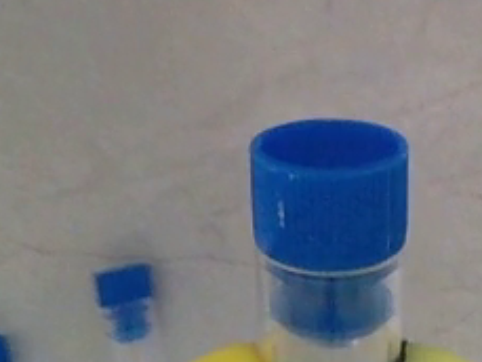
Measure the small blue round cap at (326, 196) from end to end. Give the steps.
True size ≈ 1.4 cm
Opposite edges: (253, 196), (407, 196)
Apparent size = 407 − 253 = 154 px
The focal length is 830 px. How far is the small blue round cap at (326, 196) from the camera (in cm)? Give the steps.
Depth = focal length × true size / apparent size = 830 × 1.4 / 154 = 7.5 cm
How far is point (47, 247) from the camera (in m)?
0.245
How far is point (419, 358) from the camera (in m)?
0.086
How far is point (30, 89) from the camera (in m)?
0.252
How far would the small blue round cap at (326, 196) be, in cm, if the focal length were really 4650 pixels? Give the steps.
Depth = focal length × true size / apparent size = 4650 × 1.4 / 154 = 42.3 cm
